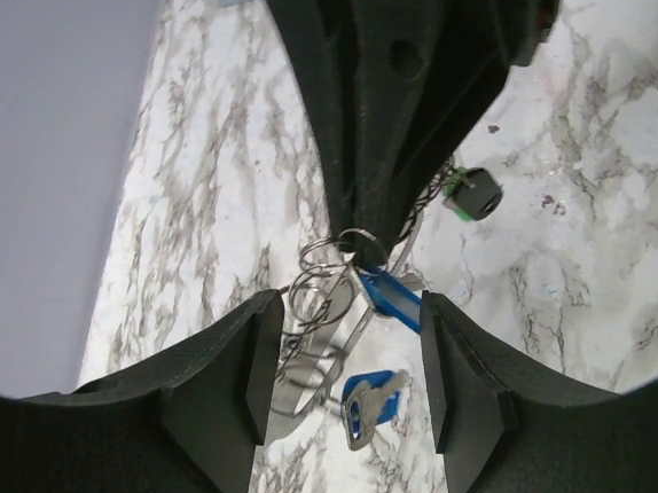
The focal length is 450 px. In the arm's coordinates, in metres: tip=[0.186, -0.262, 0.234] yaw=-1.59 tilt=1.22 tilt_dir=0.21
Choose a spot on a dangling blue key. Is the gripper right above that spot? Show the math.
Dangling blue key: pixel (393, 298)
Where the gripper would land: (365, 306)
Offset right in the picture ~ 0.008 m
Offset up in the picture ~ 0.002 m
Picture right, in the arm's axes = (cos(yaw), sin(yaw)) = (cos(-1.59), sin(-1.59)) = (-0.019, -1.000)
Picture up, in the arm's axes = (-sin(yaw), cos(yaw)) = (1.000, -0.019)
Move = offset right * picture right + offset up * picture up = 0.008 * (-0.019, -1.000) + 0.002 * (1.000, -0.019) = (0.002, -0.008) m
Goal = tip + move = (0.186, -0.262) + (0.002, -0.008) = (0.188, -0.270) m
Length of the move = sqrt(0.002**2 + (-0.008)**2) = 0.008 m
Lined up (within 0.02 m)? 0.008 < 0.02, so yes
